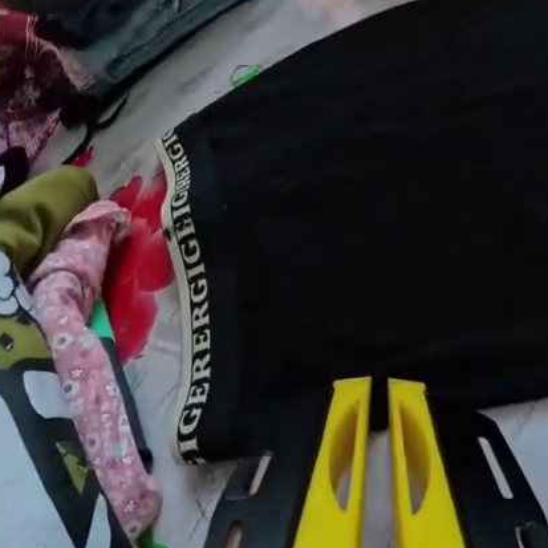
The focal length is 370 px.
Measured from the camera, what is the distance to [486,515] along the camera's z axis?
0.06 meters

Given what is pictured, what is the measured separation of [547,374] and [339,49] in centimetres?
29.7

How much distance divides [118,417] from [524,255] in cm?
25.1

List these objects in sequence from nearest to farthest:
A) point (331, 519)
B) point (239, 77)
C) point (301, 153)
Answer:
point (331, 519) < point (301, 153) < point (239, 77)

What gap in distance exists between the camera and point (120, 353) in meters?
0.29

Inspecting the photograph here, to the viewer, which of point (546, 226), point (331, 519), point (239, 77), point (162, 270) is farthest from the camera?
point (239, 77)

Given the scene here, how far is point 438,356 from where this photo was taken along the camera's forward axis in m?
0.15

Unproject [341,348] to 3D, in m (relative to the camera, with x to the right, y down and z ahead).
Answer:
(0.034, 0.037, 0.185)

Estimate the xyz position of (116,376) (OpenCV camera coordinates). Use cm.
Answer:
(-11.3, 6.3, 25.1)

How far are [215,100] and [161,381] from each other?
0.837 feet

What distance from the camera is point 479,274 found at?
0.16 m

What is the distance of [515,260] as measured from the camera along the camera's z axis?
15.1 centimetres

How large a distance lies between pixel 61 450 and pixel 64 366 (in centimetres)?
7.0

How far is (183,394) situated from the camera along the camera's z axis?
212 mm

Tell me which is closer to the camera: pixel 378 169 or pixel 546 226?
pixel 546 226

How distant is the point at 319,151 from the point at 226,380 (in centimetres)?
14.9

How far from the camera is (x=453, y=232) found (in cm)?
17.2

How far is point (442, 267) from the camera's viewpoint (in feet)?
0.55

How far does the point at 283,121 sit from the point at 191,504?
0.26 m

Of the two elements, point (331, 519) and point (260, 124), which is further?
point (260, 124)

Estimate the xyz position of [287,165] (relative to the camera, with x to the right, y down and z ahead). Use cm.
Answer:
(0.6, -7.1, 24.7)

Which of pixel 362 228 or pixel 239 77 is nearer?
pixel 362 228

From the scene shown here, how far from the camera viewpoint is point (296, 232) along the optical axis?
0.22 meters
